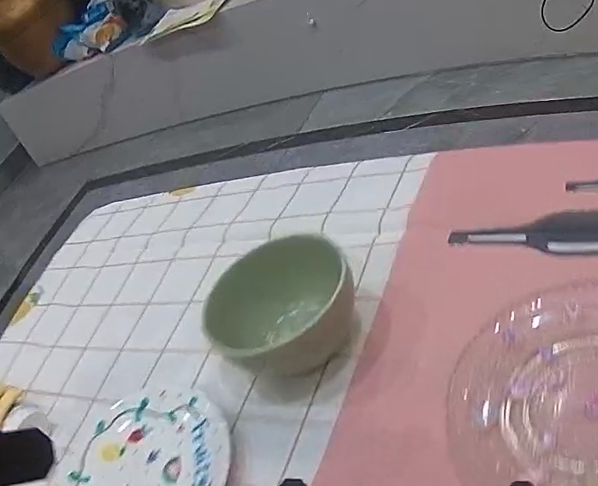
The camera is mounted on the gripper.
| farther of the spot at pixel (167,252) and the spot at pixel (56,8) | the spot at pixel (56,8) |
| the spot at pixel (68,361) range from camera | 52.9 centimetres |
| the spot at pixel (265,283) camera depth | 42.3 centimetres |
